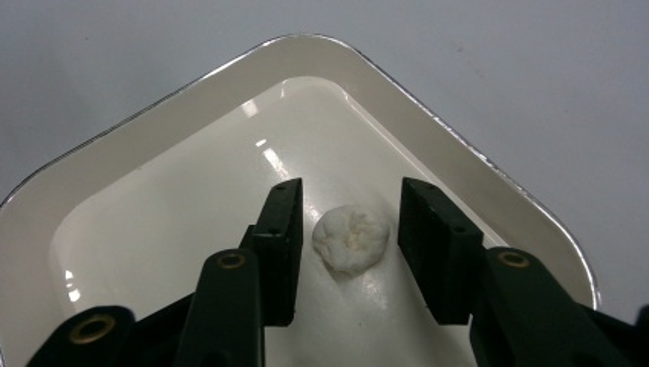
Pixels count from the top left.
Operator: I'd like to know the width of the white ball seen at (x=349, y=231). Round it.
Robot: 1 inch
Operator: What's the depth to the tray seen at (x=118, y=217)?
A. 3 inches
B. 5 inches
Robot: B
